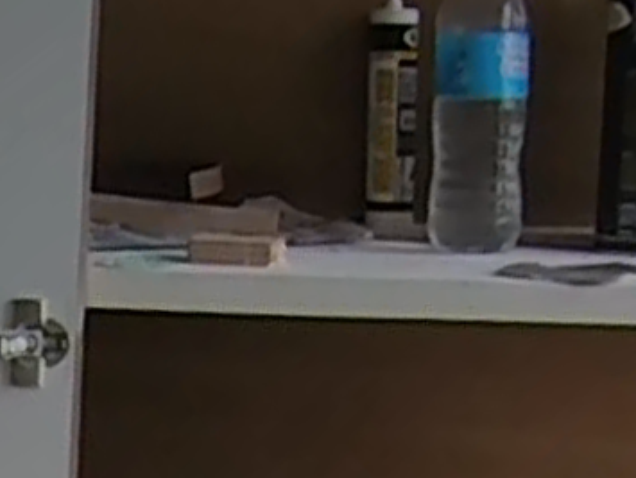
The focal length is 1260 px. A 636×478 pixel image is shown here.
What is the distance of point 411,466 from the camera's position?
53.02 inches

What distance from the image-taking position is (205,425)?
1440 mm

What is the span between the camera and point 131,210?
3.833ft

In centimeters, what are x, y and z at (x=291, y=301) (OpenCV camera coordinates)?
(-2.0, 4.6, 92.8)

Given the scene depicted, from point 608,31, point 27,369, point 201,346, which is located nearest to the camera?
point 27,369

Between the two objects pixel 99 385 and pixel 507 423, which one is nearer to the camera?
pixel 507 423

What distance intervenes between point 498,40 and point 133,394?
25.47 inches

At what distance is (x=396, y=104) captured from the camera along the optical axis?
4.047 ft

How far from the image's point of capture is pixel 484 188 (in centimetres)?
106.5

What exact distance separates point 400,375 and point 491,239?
271mm

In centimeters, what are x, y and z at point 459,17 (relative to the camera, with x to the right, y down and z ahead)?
(11.7, -18.3, 105.9)

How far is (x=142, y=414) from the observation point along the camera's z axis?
1.455m

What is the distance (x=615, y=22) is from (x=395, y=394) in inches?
18.08

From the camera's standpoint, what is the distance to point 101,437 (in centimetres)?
147.9

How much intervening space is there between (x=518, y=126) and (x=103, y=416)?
2.158 feet

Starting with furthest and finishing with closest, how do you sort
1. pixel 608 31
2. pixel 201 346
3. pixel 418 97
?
pixel 201 346, pixel 418 97, pixel 608 31

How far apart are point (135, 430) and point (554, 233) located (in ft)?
1.866

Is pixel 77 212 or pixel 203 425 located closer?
pixel 77 212

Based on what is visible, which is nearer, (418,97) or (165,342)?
(418,97)

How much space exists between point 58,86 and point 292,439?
2.062 ft

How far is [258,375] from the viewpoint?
1387mm

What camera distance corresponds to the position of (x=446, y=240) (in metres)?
1.092

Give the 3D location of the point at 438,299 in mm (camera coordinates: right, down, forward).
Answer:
(87, 44, 916)
